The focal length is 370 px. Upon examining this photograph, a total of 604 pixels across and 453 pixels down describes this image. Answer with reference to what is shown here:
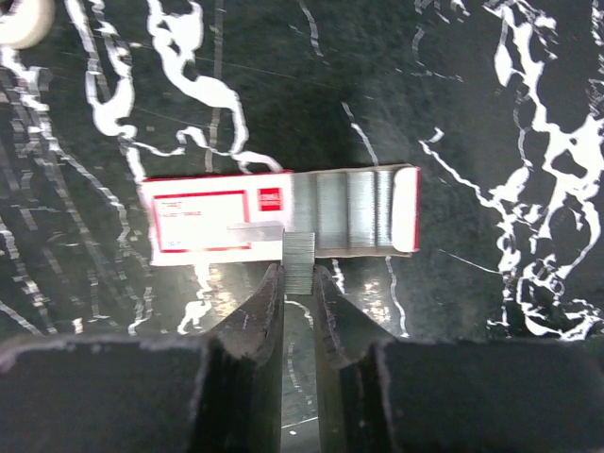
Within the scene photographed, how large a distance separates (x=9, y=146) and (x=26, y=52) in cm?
4.3

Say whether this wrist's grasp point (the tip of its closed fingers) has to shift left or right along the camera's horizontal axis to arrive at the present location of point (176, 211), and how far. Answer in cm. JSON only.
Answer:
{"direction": "left", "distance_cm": 5.7}

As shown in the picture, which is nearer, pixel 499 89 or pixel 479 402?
pixel 479 402

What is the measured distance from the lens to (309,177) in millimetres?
170

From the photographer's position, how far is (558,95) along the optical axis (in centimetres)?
16.1

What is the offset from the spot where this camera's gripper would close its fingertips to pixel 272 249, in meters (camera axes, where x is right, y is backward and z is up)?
(-0.014, -0.021, 0.011)

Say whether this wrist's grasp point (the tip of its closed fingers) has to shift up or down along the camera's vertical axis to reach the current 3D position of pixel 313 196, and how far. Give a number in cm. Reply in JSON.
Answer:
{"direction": "up", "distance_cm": 3.5}

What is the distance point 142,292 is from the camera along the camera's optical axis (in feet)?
0.605

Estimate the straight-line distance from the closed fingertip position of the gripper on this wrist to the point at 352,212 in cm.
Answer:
4.2

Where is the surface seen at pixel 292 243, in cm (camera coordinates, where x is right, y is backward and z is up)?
(-0.6, -15.9, -0.5)

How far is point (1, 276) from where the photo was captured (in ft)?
0.605

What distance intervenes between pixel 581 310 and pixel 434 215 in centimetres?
9.0

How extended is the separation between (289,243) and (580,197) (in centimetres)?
13.7

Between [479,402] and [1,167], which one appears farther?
[1,167]

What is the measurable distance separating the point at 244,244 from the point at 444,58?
4.73 inches

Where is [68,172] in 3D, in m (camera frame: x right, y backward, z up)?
(-0.112, -0.173, 0.027)

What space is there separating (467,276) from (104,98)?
0.189m

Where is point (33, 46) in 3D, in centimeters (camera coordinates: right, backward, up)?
(-12.0, -16.1, 8.1)

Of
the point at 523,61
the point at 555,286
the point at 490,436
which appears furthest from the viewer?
the point at 555,286

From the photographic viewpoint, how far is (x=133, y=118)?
16.7 cm

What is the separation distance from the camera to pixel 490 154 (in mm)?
167

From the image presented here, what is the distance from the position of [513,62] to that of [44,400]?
191 mm

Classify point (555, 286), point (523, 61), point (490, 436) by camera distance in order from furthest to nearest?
1. point (555, 286)
2. point (523, 61)
3. point (490, 436)

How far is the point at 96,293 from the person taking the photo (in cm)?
18.5

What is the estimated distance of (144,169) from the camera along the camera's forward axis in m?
0.172

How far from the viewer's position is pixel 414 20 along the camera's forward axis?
156mm
